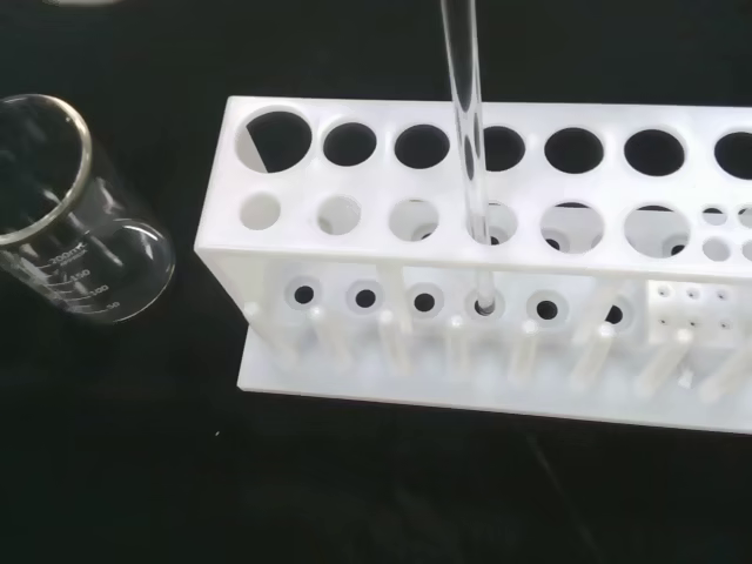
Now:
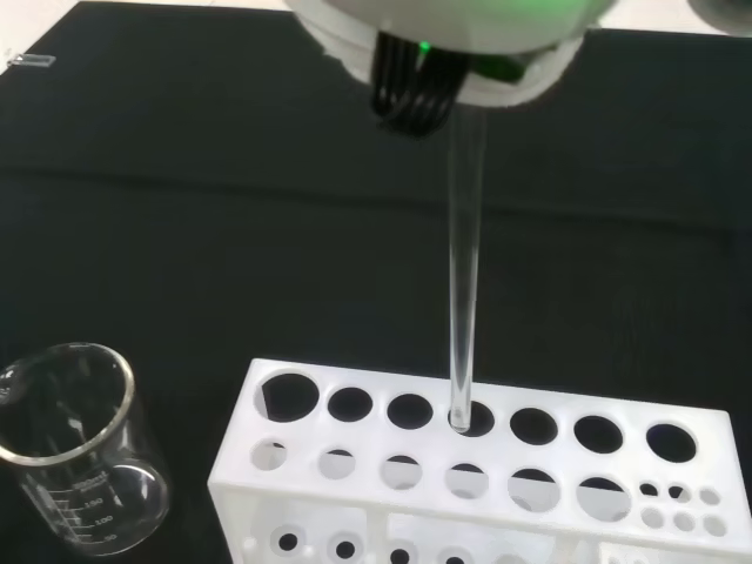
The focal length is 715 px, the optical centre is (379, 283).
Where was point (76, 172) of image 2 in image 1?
out of view
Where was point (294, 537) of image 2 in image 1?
[310, 289]
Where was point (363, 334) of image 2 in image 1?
[369, 53]
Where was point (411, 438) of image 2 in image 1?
[425, 179]
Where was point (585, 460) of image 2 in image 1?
[636, 186]
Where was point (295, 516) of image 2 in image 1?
[308, 268]
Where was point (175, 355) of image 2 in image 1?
[155, 98]
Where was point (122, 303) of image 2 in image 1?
[85, 40]
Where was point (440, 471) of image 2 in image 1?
[460, 215]
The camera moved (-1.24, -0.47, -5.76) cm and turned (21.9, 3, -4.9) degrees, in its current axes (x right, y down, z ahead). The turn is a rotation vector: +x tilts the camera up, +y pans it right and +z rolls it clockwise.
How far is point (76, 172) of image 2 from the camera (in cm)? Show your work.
Match in image 1: out of view, so can't triangulate
Depth ≈ 61.9 cm
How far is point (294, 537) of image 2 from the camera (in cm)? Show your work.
Match in image 1: (310, 289)
Lens distortion: small
Corrected for the turn = (310, 289) rotated by (-21.9, -3, 4.9) degrees = (252, 570)
Shift in x = 252 - 294 = -42 px
Pixels from centre = 252 - 379 = -127 px
Depth = (focal length · move right - pixels from centre · move ahead) / shift = (715 · (-1.24) - (-127) · (-5.76)) / (-42) = (-886.6 - 731.52) / (-42) = -1618.12 / (-42) = 38.5 cm
